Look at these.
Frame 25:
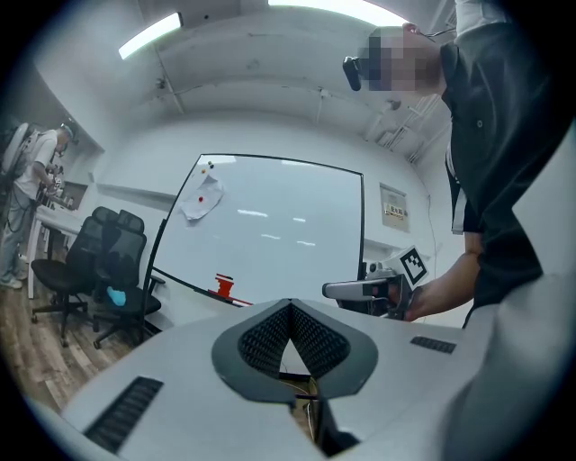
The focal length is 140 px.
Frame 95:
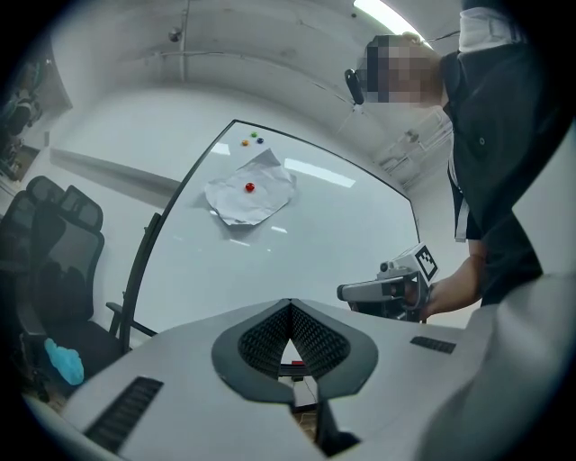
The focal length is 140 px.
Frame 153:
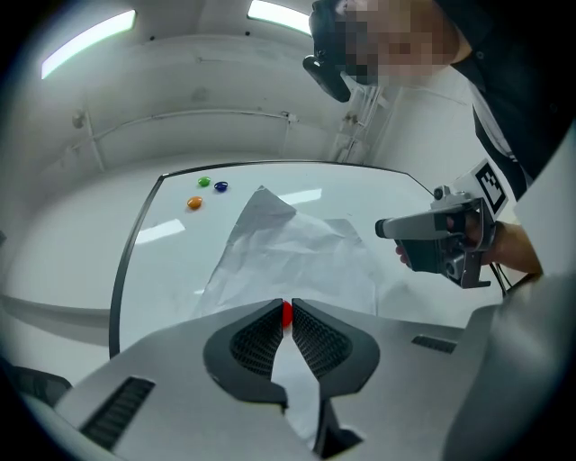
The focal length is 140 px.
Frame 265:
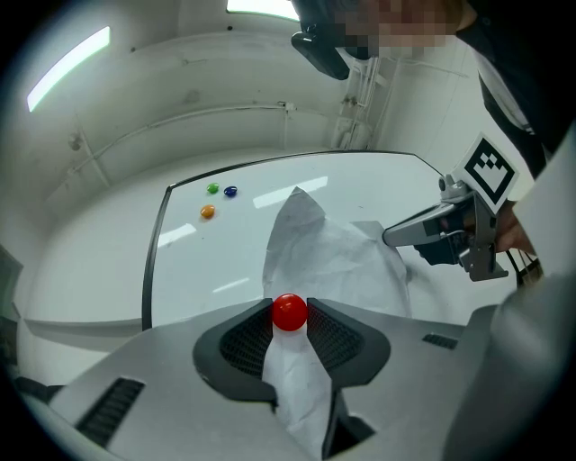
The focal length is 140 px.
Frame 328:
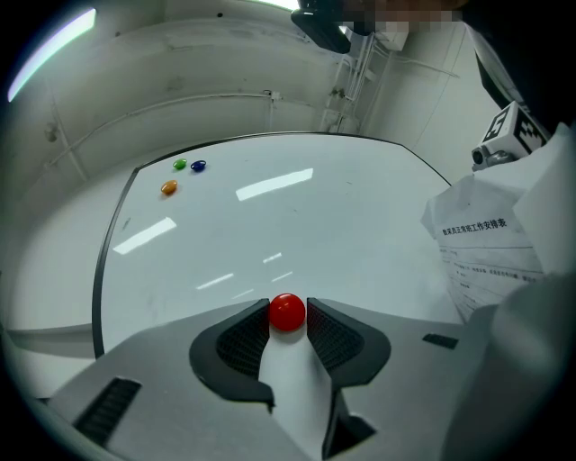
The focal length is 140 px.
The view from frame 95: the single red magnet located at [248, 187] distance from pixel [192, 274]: 30 cm.
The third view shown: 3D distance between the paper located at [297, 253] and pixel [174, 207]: 24 cm.
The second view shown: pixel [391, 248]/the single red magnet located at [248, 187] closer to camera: The single red magnet located at [248, 187].
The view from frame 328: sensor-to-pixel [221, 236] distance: 14 cm.
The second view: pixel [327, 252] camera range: 43 cm.
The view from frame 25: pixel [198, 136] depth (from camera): 142 cm.
